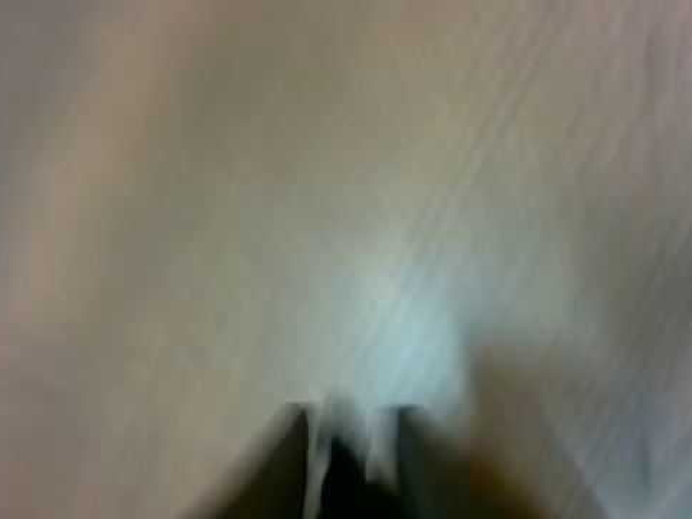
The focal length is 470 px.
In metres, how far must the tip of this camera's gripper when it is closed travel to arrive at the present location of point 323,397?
0.14

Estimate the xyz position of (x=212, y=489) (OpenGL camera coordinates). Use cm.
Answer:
(-7.2, -12.4, -25.2)

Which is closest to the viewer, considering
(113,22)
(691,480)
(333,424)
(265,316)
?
(691,480)

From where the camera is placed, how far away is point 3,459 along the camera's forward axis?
12.40 inches

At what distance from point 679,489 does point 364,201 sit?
179mm

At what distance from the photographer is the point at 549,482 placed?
0.634 ft

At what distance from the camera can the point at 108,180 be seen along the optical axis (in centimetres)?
31.1

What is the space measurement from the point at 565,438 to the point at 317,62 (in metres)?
0.23

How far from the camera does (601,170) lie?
20.0cm

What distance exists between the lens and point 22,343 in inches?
12.65

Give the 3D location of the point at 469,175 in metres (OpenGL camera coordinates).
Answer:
(0.059, 0.040, -0.222)

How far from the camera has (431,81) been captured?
0.23 m

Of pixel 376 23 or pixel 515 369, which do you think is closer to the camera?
pixel 515 369

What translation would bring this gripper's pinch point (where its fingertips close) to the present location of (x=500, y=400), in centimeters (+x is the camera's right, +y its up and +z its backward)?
(6.7, -2.7, -10.9)

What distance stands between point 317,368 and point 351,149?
11.5 cm

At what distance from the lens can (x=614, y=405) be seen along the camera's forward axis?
0.19 meters

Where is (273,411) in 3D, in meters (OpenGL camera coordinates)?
(-0.038, -0.079, -0.245)

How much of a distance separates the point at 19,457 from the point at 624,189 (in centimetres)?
38.8

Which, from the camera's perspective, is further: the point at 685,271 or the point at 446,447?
the point at 446,447

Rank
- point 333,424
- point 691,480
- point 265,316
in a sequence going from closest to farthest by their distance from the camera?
point 691,480 → point 333,424 → point 265,316

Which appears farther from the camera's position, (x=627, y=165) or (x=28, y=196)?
(x=28, y=196)

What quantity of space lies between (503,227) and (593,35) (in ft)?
0.31

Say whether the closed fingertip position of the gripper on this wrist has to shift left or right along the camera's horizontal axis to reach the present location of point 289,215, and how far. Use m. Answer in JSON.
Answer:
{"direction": "left", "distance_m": 0.032}

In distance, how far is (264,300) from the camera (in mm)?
255

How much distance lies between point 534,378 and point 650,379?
1.73 inches

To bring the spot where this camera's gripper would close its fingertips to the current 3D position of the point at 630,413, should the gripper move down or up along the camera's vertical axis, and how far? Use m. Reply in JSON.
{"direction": "down", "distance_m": 0.027}

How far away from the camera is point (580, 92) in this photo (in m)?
0.21
